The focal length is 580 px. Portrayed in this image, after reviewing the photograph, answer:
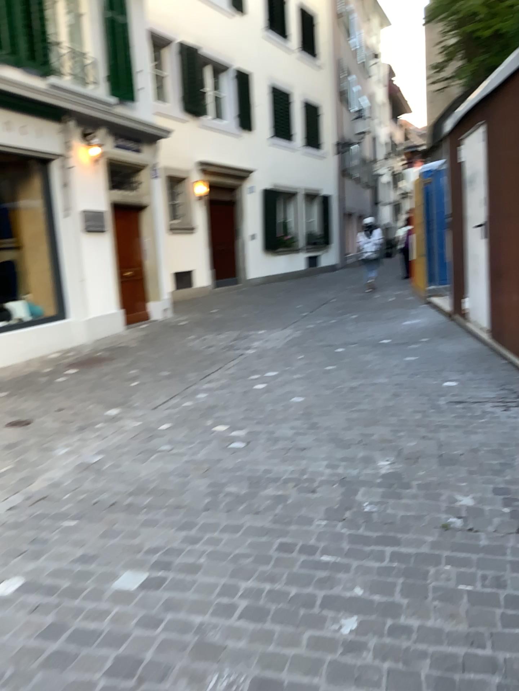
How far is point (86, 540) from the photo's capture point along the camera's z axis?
8.46 feet

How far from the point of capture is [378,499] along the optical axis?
2721 mm

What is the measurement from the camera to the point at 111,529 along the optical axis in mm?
2662

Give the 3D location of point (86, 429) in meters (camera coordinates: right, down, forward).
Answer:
(-1.25, 0.66, 4.20)

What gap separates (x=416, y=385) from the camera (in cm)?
459

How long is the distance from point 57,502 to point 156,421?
1.34 meters

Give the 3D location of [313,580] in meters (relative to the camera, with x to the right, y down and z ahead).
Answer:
(0.20, 0.89, 2.12)

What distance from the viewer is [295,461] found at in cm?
329

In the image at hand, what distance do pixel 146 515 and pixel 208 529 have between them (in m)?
0.36

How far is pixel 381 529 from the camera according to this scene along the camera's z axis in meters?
2.44

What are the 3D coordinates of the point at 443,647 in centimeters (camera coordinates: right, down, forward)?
(55, 93, 173)

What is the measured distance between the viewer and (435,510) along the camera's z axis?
2559 millimetres

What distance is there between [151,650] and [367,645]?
673 millimetres

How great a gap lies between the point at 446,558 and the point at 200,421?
7.69 feet

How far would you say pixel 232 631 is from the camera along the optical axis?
6.15 feet

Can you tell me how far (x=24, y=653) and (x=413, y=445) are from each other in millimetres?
2270

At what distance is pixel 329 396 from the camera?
4.53 metres

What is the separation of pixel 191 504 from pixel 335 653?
4.11 ft
